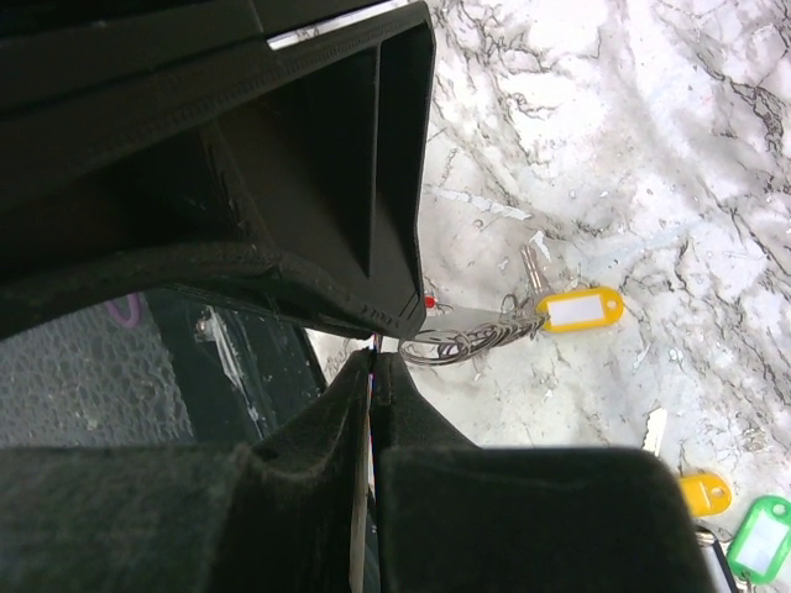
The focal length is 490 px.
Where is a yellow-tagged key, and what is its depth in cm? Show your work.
Position in the image: (707, 493)
Opposite edges: (703, 474), (710, 515)
Apparent span = sqrt((710 - 703)^2 + (515 - 474)^2) = 42 px
Actual span: about 2.2 cm
Depth = focal length * actual span / apparent span = 490 * 2.2 / 42 = 25.7 cm
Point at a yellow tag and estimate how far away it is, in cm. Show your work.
Position in the image: (591, 308)
Opposite edges: (549, 315), (622, 303)
Apparent span = sqrt((622 - 549)^2 + (315 - 303)^2) = 74 px
Actual span: about 4.0 cm
Depth = focal length * actual span / apparent span = 490 * 4.0 / 74 = 26.5 cm
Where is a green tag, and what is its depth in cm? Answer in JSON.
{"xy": [759, 549], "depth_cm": 25.3}
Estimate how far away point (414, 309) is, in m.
0.130
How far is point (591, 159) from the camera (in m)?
0.282
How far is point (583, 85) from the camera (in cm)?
28.2
